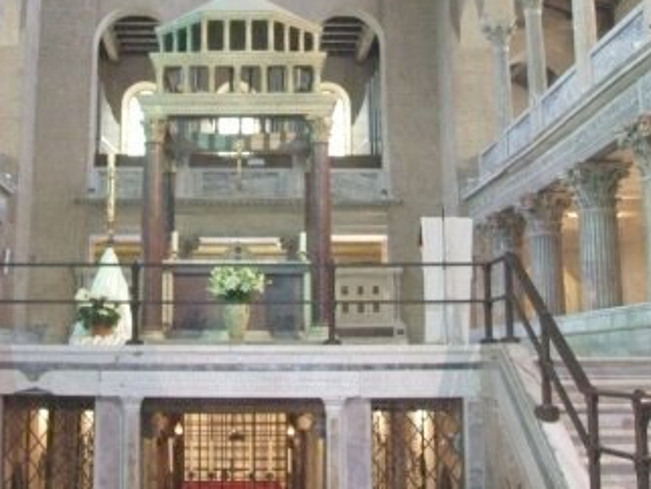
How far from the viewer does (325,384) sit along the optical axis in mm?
10943

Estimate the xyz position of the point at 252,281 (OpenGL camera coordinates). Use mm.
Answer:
(-890, -442, -13001)

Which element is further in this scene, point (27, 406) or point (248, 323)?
point (248, 323)

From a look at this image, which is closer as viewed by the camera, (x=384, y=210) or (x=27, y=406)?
(x=27, y=406)

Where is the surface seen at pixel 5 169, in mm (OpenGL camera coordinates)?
(-7925, 1842, -25870)

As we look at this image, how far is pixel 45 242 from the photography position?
89.9ft

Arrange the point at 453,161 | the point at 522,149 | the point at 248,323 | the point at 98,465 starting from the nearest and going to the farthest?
the point at 98,465 < the point at 248,323 < the point at 522,149 < the point at 453,161

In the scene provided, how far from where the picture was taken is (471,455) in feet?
34.2

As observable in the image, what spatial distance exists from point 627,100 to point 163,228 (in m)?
7.47

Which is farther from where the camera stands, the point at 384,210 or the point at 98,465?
the point at 384,210

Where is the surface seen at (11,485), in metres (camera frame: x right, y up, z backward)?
(-3.22, -2.47, -10.88)

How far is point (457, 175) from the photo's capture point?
2695 centimetres

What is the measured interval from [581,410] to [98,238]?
20458 millimetres

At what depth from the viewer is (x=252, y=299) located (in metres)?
13.8

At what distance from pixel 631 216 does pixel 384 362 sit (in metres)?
21.7

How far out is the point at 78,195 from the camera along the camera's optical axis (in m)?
27.4

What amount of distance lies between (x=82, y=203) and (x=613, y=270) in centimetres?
1397

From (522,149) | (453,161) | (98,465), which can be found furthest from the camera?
(453,161)

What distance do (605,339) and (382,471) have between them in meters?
4.66

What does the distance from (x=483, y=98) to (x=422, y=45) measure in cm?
267

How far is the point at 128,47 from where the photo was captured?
31.7 metres

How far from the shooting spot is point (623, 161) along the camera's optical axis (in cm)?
1916

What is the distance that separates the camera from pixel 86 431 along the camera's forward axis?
38.6 feet
